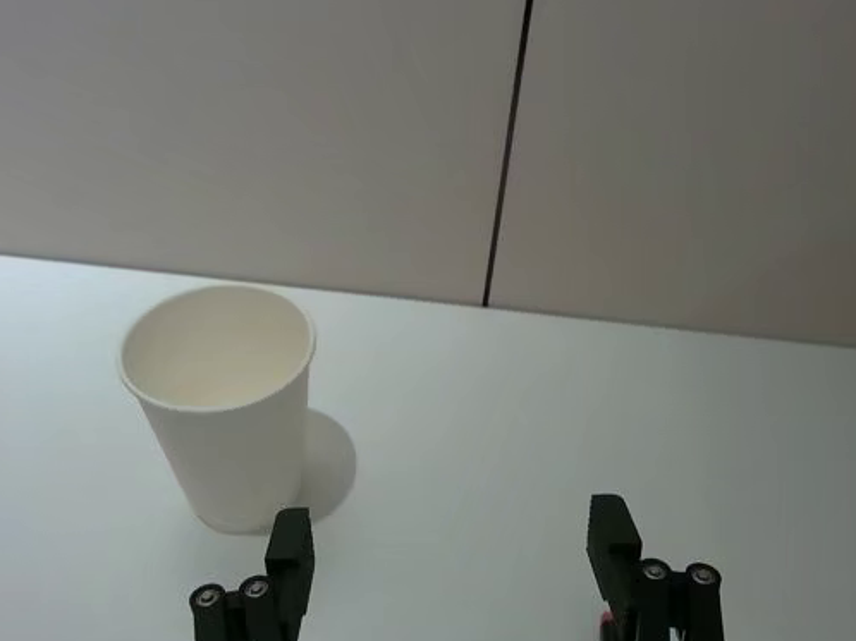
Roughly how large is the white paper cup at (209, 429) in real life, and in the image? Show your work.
Physical span ≈ 12.6 cm
Edge pixels: (202, 519), (222, 286)
Apparent span = √((222 − 202)² + (519 − 286)²) = 234 px
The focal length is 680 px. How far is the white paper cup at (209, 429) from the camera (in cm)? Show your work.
Distance from the camera = focal length × physical span / apparent span = 680 × 12.6 / 234 = 36.6 cm
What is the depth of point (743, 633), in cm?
34.5
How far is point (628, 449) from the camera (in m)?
0.427
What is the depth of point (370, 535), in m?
0.371
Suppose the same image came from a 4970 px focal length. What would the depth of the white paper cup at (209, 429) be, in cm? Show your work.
Distance from the camera = focal length × physical span / apparent span = 4970 × 12.6 / 234 = 267.6 cm
